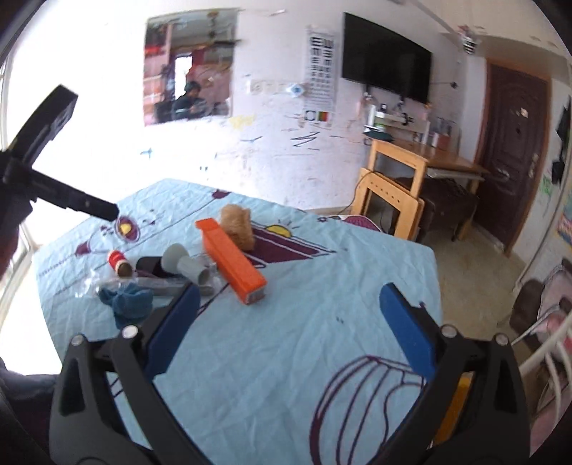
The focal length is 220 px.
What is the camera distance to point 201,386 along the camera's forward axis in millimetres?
123

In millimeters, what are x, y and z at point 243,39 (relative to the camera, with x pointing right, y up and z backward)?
(-287, 1146, -975)

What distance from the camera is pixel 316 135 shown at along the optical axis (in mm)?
1472

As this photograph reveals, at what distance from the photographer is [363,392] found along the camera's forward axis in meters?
0.128

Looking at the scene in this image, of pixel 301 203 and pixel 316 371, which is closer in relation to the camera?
pixel 316 371

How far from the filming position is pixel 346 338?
0.172 m

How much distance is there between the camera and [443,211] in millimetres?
1224

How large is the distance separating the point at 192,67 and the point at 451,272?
7.416 feet

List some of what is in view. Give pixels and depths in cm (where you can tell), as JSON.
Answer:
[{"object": "blue rag", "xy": [127, 300], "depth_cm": 14.4}, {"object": "orange box", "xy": [232, 260], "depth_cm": 21.1}, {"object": "grey cup", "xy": [186, 264], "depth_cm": 19.2}, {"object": "wooden desk", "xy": [444, 158]}]

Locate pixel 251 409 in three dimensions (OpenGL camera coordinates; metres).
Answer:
(-0.027, -0.130, -0.113)

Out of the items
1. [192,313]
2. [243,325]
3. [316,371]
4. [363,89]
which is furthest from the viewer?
[363,89]

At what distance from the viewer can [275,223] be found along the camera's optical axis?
1.072 ft

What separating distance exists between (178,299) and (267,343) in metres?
0.108

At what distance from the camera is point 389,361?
0.150 metres

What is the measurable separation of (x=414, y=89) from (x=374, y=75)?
467mm

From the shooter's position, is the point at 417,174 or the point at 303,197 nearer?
the point at 417,174

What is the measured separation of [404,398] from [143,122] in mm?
1588

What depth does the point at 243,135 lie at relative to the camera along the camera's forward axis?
4.371 feet
